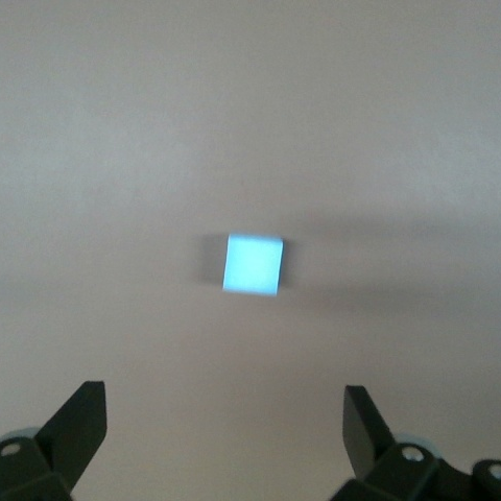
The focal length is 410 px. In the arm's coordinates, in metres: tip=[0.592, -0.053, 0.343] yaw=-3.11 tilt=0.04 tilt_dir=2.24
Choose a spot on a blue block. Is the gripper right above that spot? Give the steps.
Blue block: pixel (254, 264)
Where the gripper would land: (236, 280)
Gap right in the image: about 0.021 m
Gap up in the image: about 0.017 m
Image right, in the arm's axes = (cos(yaw), sin(yaw)) = (cos(-3.11), sin(-3.11)) = (-1.000, -0.032)
Image up, in the arm's axes = (-sin(yaw), cos(yaw)) = (0.032, -1.000)
Move = gap right * image right + gap up * image up = 0.021 * (-1.000, -0.032) + 0.017 * (0.032, -1.000) = (-0.020, -0.018) m
Target = tip + move = (0.592, -0.053) + (-0.020, -0.018) = (0.572, -0.071) m
Distance to move = sqrt((-0.020)^2 + (-0.018)^2) = 0.027 m
Lined up (within 0.02 m)? 0.027 >= 0.02, so no
